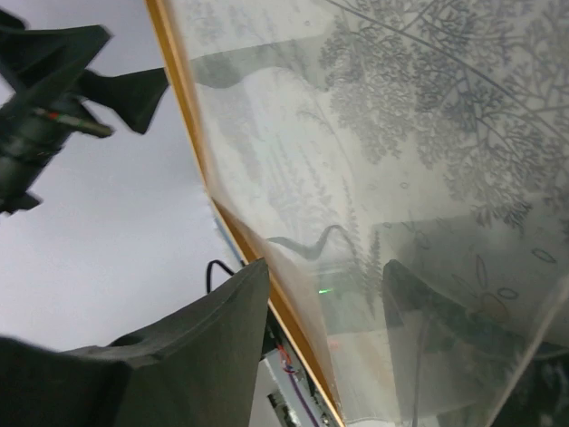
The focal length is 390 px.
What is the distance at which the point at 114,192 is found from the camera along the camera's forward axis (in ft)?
2.167

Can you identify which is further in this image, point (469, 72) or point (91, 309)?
point (91, 309)

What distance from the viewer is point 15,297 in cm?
68.0

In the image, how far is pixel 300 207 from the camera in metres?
0.238

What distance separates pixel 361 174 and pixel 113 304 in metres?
0.730

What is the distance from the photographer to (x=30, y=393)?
0.038 metres

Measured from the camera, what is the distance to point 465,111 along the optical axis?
89mm

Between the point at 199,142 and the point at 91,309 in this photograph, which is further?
the point at 91,309

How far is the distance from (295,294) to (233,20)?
21.6 cm

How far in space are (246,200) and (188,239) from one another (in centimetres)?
41.2

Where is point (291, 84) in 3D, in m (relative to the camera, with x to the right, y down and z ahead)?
(0.004, -0.058, 0.179)

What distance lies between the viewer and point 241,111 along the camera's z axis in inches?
10.96

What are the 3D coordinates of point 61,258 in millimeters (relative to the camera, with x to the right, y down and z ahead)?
(-363, 74, 679)

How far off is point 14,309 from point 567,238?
0.808 metres

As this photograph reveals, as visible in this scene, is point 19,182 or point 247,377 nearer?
point 247,377

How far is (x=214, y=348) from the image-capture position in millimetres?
80

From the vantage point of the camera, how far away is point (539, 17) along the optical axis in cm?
6.5

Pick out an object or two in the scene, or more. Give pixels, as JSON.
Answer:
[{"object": "glass pane", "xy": [447, 133]}]
